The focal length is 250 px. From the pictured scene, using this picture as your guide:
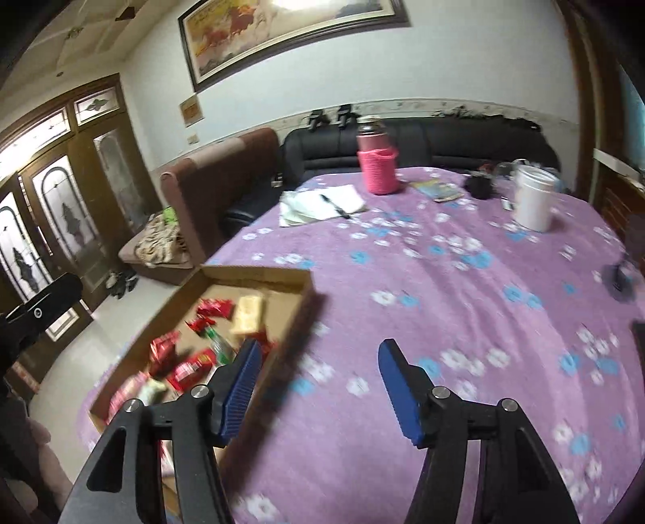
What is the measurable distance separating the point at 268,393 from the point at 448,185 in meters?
0.57

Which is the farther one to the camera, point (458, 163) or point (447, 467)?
point (458, 163)

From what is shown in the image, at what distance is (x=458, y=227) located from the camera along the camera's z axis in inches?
13.85

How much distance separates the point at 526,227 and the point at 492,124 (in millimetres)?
1200

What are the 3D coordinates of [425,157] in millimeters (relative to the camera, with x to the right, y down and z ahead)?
(610, -688, 1200)

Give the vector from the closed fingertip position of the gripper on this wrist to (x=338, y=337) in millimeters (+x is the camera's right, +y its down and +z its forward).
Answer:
(20, 28, 137)

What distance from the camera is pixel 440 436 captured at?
0.05 m

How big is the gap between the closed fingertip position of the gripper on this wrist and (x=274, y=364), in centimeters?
11.6

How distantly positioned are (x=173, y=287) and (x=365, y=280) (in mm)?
2088

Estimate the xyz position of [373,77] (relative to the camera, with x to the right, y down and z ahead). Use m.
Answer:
(0.360, -1.308, 1.201)

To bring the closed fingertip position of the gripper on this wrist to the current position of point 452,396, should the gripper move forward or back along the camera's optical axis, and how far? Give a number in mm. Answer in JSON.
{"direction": "back", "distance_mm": 62}

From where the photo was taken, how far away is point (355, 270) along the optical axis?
0.35 m

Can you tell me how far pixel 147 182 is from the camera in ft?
8.28

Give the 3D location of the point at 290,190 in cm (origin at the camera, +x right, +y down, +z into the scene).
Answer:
(-18.2, -56.3, 151.3)

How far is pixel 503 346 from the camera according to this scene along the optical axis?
200 millimetres

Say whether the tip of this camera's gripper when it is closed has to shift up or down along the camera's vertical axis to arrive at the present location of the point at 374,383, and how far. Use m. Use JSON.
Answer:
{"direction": "down", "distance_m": 0.063}

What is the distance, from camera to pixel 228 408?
2.70 inches

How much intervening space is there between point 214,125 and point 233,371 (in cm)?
248.9

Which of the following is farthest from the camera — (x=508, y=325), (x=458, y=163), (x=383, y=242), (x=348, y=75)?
(x=348, y=75)

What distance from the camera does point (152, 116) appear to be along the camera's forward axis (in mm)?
1979

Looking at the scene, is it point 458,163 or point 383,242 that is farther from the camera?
point 458,163

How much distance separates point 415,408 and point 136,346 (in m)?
0.35

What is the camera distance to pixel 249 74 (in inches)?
56.30

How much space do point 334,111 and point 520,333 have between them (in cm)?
175.2

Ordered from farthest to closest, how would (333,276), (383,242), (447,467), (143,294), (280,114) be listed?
(143,294), (280,114), (383,242), (333,276), (447,467)

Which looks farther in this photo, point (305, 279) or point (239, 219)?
point (239, 219)

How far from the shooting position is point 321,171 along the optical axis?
1.48 metres
